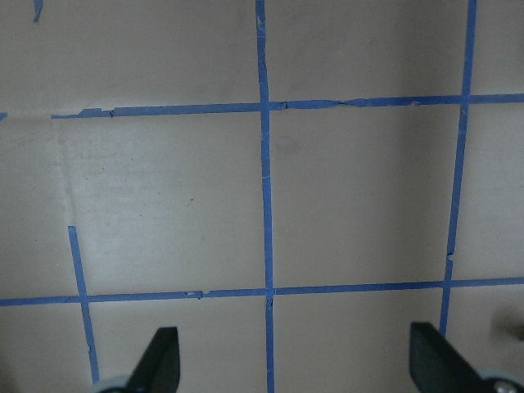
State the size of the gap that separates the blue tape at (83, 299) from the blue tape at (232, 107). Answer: 134 mm
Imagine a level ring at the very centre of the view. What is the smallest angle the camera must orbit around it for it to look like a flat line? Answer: 75 degrees
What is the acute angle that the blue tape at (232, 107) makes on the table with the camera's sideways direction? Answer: 2 degrees
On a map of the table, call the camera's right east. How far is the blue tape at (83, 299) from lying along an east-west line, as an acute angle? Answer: 89 degrees
